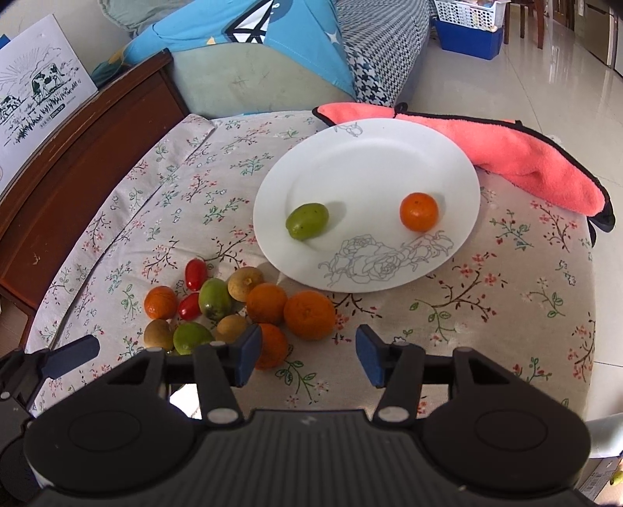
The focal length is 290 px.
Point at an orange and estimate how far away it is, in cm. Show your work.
Location: (271, 345)
Edges: (271, 369), (274, 325)
Span in pixels = √((274 − 271)² + (369 − 325)²) = 44 px
Actual span ≈ 2.9 cm
Depth = focal length × actual span ÷ span in pixels = 290 × 2.9 ÷ 44 = 19.1 cm
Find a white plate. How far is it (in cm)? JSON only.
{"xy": [370, 156], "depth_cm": 27.1}
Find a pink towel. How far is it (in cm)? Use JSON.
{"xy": [526, 164], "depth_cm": 19.9}
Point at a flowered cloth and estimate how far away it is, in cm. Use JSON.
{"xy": [487, 296], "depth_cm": 17.6}
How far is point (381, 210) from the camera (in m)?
0.235
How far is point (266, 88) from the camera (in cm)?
39.3
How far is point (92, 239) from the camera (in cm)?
32.5
